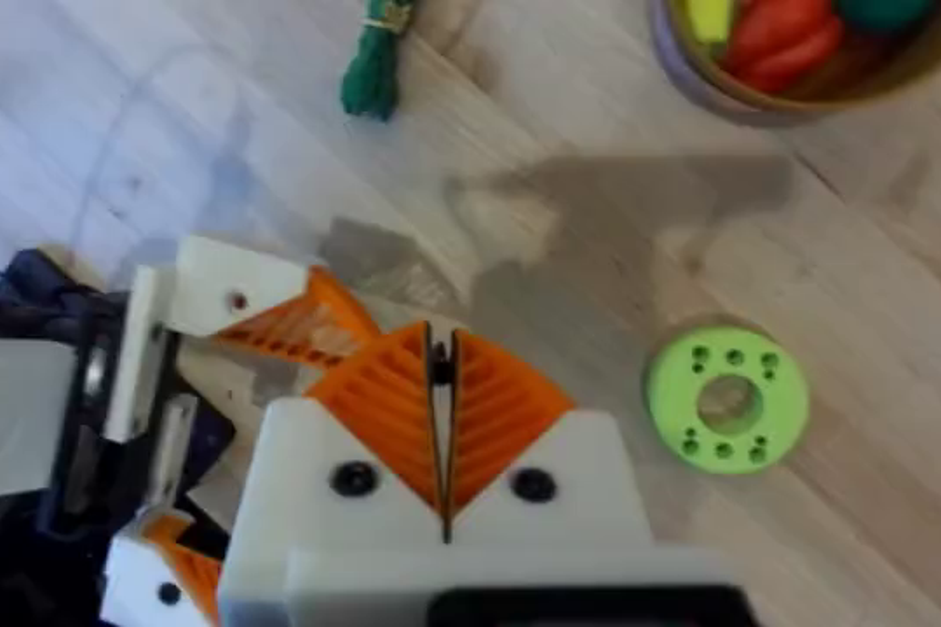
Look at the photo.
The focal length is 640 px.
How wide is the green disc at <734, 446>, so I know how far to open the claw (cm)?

9.0 cm

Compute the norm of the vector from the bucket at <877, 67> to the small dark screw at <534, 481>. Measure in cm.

30.7 cm

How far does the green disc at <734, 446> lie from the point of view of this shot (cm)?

38.0 cm

